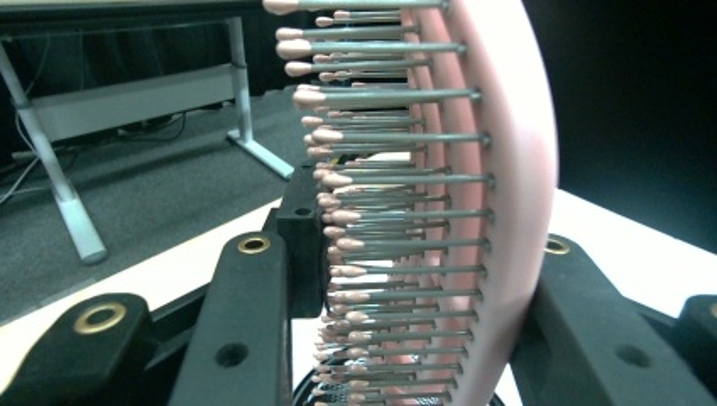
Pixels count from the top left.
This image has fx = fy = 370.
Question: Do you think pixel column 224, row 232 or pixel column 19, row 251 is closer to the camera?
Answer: Pixel column 224, row 232.

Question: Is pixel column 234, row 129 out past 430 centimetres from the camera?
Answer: No.

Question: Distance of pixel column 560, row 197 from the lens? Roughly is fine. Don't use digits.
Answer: Forty-five centimetres.

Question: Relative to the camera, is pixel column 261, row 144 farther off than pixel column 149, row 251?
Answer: Yes.

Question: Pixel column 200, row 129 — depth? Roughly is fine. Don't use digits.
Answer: One hundred ninety centimetres.

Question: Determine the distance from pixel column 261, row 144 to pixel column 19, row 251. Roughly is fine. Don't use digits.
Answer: Ninety-nine centimetres.

